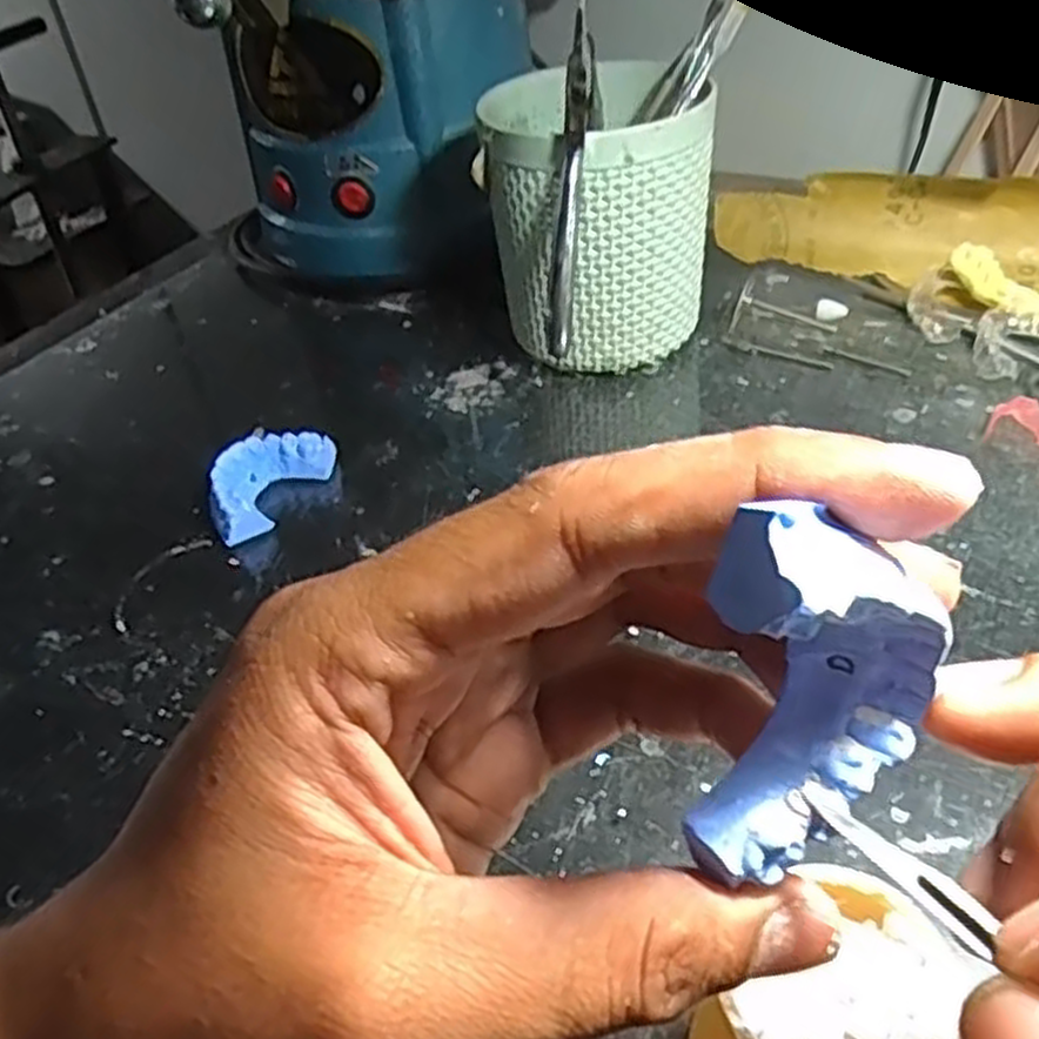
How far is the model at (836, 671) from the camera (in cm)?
12.0
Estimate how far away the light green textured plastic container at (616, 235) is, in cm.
41.1
